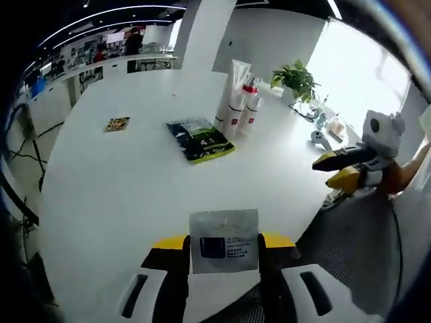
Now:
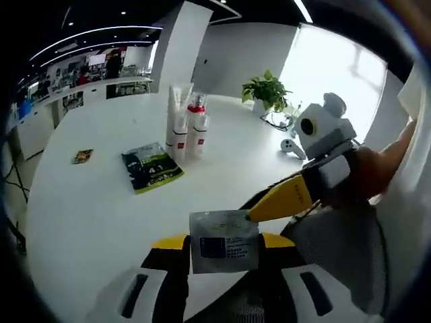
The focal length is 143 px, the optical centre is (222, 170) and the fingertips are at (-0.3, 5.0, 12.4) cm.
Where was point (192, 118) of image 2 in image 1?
[246, 97]
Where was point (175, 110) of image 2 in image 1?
[233, 87]
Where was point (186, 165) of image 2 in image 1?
[236, 141]
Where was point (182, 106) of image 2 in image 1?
[239, 84]
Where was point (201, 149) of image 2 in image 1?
[249, 127]
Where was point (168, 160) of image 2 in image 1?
[217, 134]
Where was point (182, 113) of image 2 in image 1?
[238, 91]
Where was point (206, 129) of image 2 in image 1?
[258, 109]
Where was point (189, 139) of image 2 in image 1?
[242, 117]
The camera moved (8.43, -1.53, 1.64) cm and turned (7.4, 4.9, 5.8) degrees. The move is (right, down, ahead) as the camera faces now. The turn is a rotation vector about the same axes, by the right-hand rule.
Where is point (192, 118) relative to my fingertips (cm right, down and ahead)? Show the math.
Match in image 1: (246, 97)
Lens distortion: too large to triangulate
Depth by eye ≈ 31.5 cm
Right of the camera ≈ -7.0 cm
Down from the camera ≈ -12.3 cm
Offset = (right, down, depth) - fingertips = (-7.0, -12.3, 31.5) - (-0.3, 5.0, 12.4) = (-6.7, -17.3, 19.1) cm
Between the fingers? no
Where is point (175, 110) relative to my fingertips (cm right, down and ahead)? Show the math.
Match in image 1: (233, 87)
Lens distortion: too large to triangulate
Depth by eye ≈ 27.6 cm
Right of the camera ≈ -10.0 cm
Down from the camera ≈ -12.8 cm
Offset = (right, down, depth) - fingertips = (-10.0, -12.8, 27.6) - (-0.3, 5.0, 12.4) = (-9.7, -17.8, 15.2) cm
Between the fingers? no
